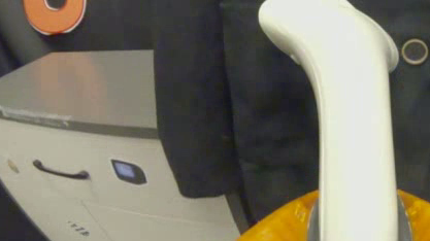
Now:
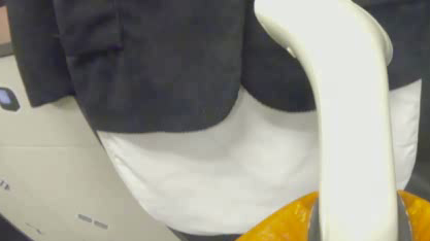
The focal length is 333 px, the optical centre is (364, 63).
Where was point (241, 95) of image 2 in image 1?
hidden
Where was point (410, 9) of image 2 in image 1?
out of view
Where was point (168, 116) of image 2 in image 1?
hidden
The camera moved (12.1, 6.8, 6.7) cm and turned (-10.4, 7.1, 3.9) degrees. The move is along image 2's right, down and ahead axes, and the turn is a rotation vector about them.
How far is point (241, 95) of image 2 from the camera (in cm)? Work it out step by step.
Match in image 1: hidden, so can't triangulate
Estimated depth ≈ 27.9 cm
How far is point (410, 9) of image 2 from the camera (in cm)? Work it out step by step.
Match in image 1: out of view, so can't triangulate
Estimated depth ≈ 29.5 cm
